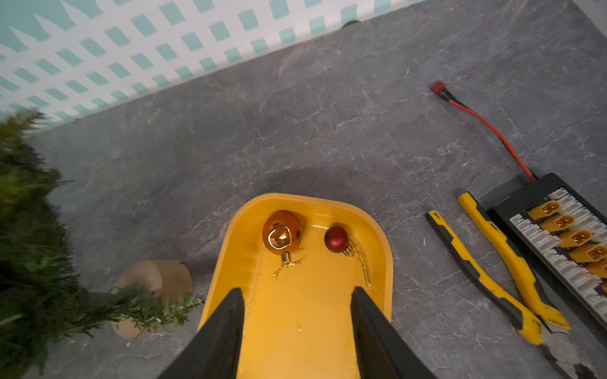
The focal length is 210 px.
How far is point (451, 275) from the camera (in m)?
0.216
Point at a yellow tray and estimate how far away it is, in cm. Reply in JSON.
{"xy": [298, 337], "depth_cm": 23.1}
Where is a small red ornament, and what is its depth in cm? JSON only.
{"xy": [336, 236], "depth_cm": 23.1}
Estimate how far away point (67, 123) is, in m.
0.541
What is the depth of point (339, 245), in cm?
23.0
